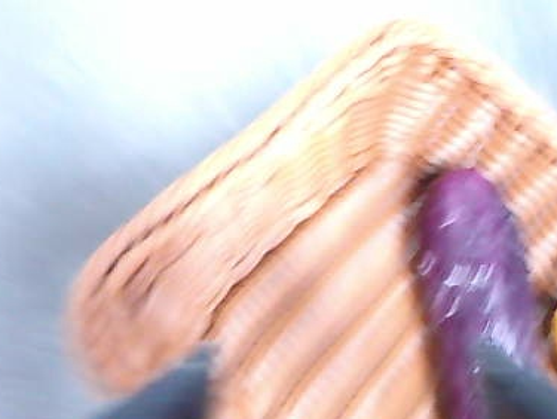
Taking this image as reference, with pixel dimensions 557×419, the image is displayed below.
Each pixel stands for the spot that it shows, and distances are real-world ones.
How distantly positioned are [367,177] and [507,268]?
100 millimetres

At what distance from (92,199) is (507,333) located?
227mm

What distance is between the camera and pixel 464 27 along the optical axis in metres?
0.443

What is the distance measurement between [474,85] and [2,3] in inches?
11.21

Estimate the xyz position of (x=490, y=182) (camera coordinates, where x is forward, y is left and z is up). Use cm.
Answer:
(34.2, -11.0, 1.4)

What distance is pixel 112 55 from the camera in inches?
16.47

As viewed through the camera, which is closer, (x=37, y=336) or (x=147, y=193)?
(x=37, y=336)

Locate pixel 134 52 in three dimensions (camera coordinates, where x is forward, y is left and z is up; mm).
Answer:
(421, 86, 94)

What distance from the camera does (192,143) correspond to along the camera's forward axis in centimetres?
39.8

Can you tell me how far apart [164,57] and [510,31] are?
226mm

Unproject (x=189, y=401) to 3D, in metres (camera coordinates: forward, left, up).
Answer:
(0.095, 0.012, -0.027)

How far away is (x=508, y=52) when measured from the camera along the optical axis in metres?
0.434

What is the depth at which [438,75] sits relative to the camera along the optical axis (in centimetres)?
32.9

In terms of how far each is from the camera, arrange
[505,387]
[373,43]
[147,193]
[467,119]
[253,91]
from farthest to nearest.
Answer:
1. [253,91]
2. [147,193]
3. [467,119]
4. [373,43]
5. [505,387]

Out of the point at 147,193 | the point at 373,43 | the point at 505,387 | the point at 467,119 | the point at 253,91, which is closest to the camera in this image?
the point at 505,387

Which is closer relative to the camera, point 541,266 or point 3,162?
point 541,266

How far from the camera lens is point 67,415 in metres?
0.326

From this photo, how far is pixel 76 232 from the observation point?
0.367 m

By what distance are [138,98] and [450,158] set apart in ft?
0.606

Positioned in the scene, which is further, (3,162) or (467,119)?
(3,162)

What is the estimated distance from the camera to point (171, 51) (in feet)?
1.392

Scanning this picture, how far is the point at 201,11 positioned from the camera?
43.9cm

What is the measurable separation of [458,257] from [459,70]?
0.092 metres
